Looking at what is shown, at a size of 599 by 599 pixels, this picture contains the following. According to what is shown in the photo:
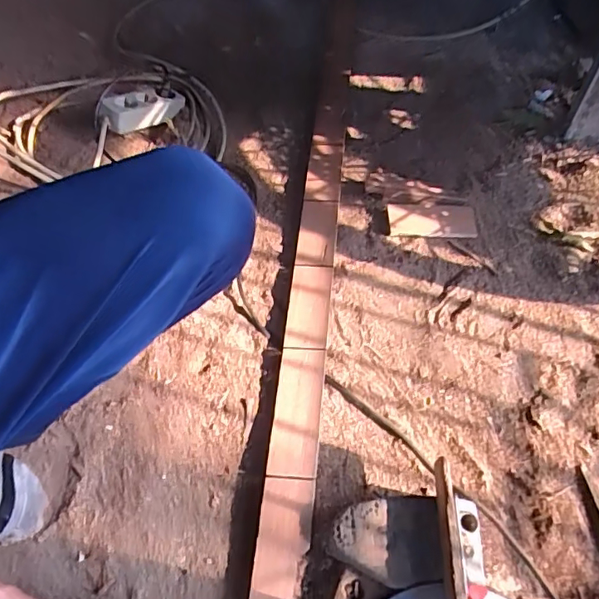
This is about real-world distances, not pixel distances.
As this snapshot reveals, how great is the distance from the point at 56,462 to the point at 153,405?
0.119 m

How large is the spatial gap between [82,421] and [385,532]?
14.09 inches

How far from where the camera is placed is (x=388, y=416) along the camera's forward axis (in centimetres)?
62.7

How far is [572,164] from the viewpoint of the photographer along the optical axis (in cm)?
83.4

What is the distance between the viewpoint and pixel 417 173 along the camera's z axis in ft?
2.757

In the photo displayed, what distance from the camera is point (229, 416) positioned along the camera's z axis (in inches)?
24.79

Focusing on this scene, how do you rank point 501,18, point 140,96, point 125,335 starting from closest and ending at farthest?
point 125,335
point 140,96
point 501,18

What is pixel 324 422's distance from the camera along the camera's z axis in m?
0.626

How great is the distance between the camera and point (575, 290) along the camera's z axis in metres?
0.707

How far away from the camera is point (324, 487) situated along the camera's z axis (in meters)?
0.585

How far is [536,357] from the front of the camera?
648mm

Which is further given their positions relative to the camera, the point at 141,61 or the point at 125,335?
the point at 141,61

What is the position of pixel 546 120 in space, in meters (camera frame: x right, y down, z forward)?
(0.409, -0.297, 0.891)

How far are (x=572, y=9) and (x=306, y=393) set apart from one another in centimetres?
96.8

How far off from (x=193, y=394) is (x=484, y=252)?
0.437 meters

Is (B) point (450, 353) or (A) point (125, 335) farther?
(B) point (450, 353)

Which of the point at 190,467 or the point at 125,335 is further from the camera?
the point at 190,467

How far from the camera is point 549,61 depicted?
0.974m

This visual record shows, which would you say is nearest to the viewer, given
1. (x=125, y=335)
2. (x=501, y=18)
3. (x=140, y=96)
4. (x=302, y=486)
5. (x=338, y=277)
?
(x=125, y=335)

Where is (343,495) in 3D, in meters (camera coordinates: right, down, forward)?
(0.047, 0.212, 0.580)

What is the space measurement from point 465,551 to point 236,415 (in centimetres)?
28.1

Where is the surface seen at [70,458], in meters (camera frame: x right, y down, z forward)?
(-0.255, 0.177, 0.600)

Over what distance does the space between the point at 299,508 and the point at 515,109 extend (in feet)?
2.367
